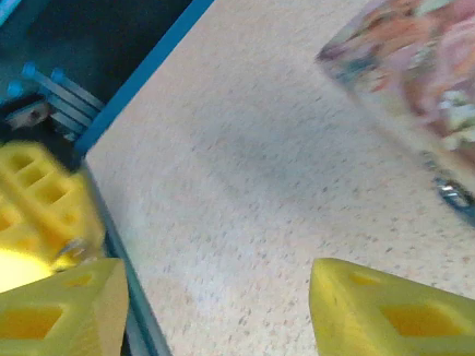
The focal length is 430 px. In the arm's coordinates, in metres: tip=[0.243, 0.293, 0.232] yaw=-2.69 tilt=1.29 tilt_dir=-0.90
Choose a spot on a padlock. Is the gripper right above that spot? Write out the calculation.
Padlock: at (455, 190)
Spot straight below the gripper: below the picture
Gap right in the picture: about 0.040 m
Gap up in the picture: about 0.094 m
Picture right, in the arm's axes = (cos(yaw), sin(yaw)) = (cos(-2.69), sin(-2.69)) = (-0.900, -0.436)
Picture up, in the arm's axes = (-sin(yaw), cos(yaw)) = (0.436, -0.900)
Move = gap right * picture right + gap up * picture up = 0.040 * (-0.900, -0.436) + 0.094 * (0.436, -0.900) = (0.005, -0.102) m
Target = tip + move = (0.243, 0.293) + (0.005, -0.102) = (0.248, 0.191) m
Length of the move = sqrt(0.005^2 + (-0.102)^2) = 0.102 m
Lined up (within 0.02 m)? 0.102 >= 0.02, so no
